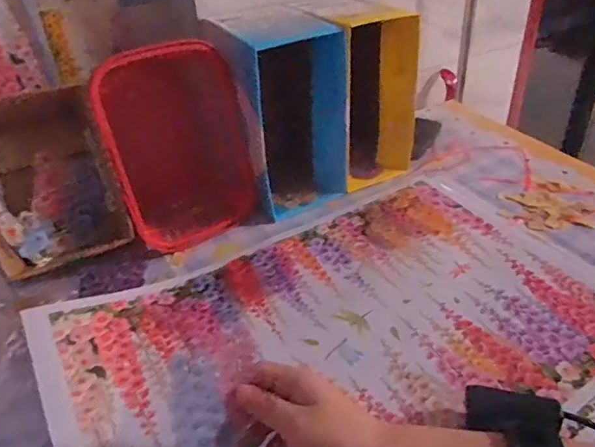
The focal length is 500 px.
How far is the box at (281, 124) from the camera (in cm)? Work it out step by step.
Edge pixels: (261, 8), (329, 198)
Real size ~ 26.0 cm
Size in pixels = sqrt((329 - 261)**2 + (198 - 8)**2) = 202 px
Depth = focal length * real size / size in pixels = 500 * 26.0 / 202 = 64.4 cm
